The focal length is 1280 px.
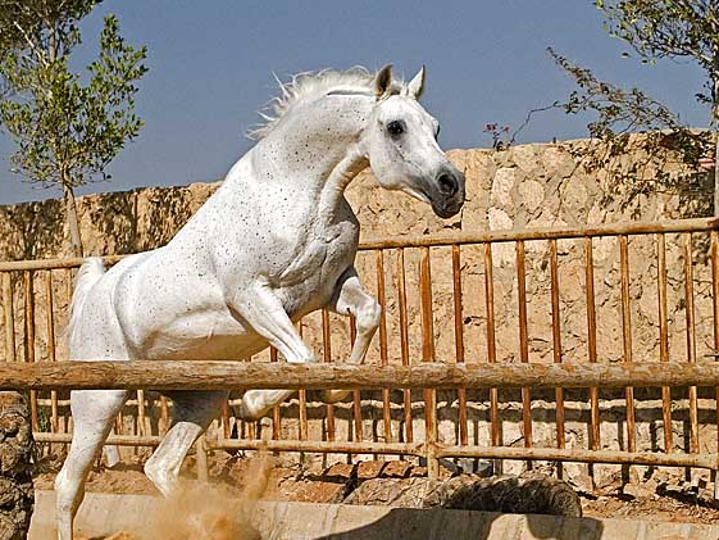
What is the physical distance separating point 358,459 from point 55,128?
13.9ft

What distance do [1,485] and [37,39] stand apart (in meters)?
8.08

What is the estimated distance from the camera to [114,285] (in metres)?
5.86

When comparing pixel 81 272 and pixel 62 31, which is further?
pixel 62 31

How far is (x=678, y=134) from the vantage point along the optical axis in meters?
7.41

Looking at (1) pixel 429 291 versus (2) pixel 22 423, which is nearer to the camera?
(2) pixel 22 423

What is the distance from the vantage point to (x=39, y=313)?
10002 millimetres

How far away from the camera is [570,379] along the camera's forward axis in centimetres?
448

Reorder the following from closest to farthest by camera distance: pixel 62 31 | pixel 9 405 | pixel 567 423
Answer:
pixel 9 405
pixel 567 423
pixel 62 31

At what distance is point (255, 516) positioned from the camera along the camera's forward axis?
250 inches

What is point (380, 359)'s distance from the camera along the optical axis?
818 centimetres

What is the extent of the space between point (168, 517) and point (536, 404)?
283 cm

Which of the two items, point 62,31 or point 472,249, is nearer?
point 472,249

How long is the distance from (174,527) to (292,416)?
3223 millimetres

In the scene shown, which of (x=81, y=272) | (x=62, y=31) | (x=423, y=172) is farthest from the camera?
(x=62, y=31)

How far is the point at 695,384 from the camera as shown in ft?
15.2

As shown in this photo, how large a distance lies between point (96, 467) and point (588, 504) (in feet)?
11.8

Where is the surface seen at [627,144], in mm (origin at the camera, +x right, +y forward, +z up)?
(1584, 7565, 743)

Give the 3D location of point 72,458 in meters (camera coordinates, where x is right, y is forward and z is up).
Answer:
(-1.30, 5.77, -0.85)

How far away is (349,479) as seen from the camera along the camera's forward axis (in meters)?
7.91

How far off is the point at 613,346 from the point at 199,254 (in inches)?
122

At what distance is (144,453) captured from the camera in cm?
908

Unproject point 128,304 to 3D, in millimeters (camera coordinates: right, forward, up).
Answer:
(-1021, 5646, -153)
